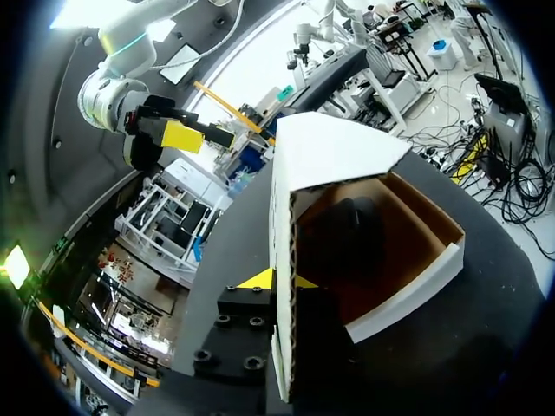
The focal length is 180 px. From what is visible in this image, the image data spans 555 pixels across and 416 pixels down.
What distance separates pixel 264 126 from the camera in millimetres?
4130

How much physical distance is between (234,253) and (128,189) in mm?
5063

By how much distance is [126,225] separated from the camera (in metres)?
2.329

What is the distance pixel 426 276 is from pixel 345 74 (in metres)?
1.299

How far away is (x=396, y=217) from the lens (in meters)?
0.132

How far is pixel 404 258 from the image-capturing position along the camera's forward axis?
0.105 meters

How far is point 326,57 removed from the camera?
295.2cm

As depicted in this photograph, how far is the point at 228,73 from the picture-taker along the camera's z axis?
3660mm

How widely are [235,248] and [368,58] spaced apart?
1.856 m

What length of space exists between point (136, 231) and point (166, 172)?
5.850 ft

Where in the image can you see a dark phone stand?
[349, 236]

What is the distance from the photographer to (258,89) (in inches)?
154.80

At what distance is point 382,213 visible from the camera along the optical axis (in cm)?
14.7

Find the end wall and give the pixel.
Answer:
[280,260]

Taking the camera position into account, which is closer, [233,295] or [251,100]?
[233,295]

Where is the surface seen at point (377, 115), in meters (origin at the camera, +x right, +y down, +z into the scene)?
(0.975, -0.868, 1.471)

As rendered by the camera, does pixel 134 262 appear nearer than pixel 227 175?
Yes

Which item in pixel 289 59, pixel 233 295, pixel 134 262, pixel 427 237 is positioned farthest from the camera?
pixel 134 262

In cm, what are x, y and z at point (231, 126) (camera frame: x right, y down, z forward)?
(-127.1, -206.0, 445.4)
